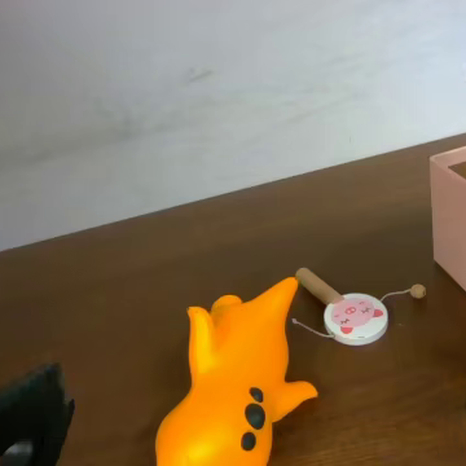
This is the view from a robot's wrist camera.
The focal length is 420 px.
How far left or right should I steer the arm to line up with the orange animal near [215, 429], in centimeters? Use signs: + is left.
2.9
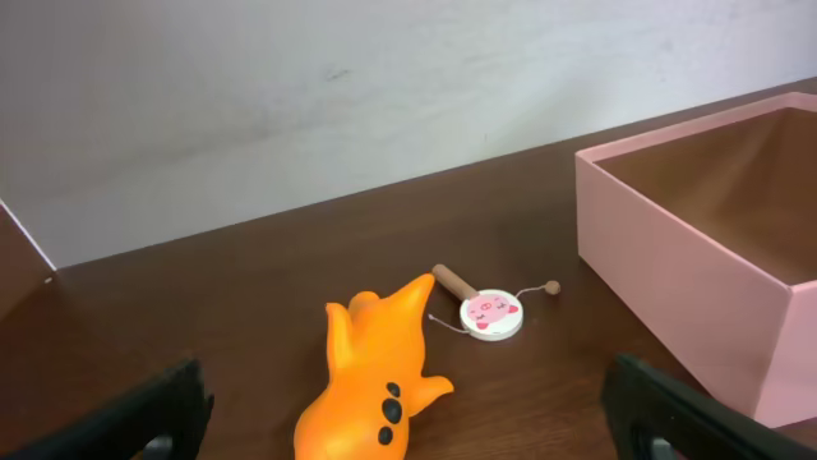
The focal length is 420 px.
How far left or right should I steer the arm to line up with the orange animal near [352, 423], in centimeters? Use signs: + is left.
2.9
